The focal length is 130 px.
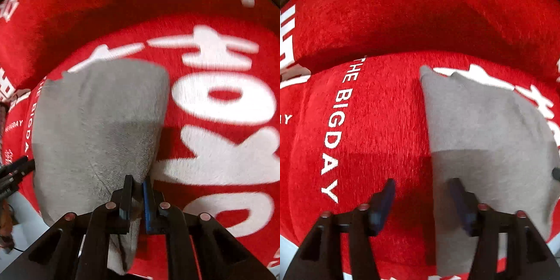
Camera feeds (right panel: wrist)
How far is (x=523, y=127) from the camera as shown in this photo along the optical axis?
0.156m

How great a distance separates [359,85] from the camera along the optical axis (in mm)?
223

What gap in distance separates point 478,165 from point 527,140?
95 mm

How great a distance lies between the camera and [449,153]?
0.142m

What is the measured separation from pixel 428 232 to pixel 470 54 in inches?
14.50

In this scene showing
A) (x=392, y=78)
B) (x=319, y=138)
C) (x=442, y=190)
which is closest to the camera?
(x=442, y=190)

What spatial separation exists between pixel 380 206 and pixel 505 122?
0.179 metres

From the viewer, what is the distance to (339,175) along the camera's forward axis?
0.545 feet

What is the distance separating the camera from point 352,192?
0.160 metres

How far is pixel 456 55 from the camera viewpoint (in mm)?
260

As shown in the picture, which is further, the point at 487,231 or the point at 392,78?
the point at 392,78

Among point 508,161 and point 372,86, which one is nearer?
point 508,161

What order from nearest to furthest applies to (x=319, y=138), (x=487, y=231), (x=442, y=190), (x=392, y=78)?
(x=487, y=231)
(x=442, y=190)
(x=319, y=138)
(x=392, y=78)

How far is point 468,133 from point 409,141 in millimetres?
81

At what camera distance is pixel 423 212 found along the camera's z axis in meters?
0.159

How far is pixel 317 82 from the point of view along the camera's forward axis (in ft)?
0.818

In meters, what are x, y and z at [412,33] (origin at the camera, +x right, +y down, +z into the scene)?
(-0.018, -0.217, 0.207)

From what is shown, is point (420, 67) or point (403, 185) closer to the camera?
point (403, 185)

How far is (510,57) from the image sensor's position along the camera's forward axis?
0.229 meters

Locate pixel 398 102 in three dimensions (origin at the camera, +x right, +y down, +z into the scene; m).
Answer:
(-0.036, -0.060, 0.208)

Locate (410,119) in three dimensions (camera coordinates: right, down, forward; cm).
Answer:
(-1.4, -3.1, 19.9)

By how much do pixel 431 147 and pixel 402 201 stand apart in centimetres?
8.1

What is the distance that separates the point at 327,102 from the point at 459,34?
298 mm
